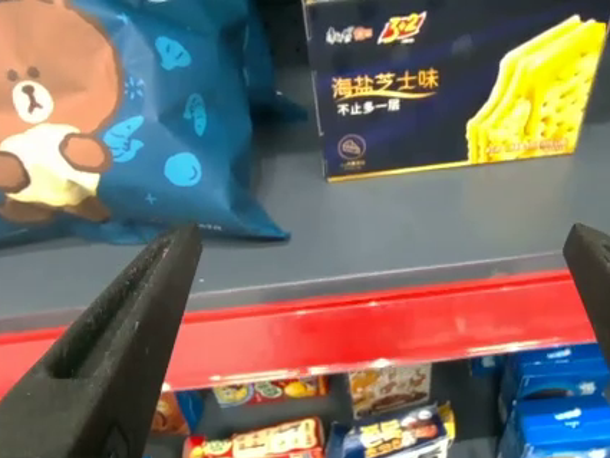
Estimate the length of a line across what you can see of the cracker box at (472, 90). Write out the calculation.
Physical span ≈ 16.4 cm
Edges: (315, 90), (590, 90)
Span in pixels = 590 - 315 = 275 px
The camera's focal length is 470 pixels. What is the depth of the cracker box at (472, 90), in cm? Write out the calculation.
Distance from the camera = focal length · physical span / span in pixels = 470 · 16.4 / 275 = 28.0 cm
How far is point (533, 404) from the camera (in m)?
0.508
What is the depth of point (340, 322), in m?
0.243
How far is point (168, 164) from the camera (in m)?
0.233
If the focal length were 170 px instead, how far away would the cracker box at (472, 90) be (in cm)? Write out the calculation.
Distance from the camera = focal length · physical span / span in pixels = 170 · 16.4 / 275 = 10.1 cm
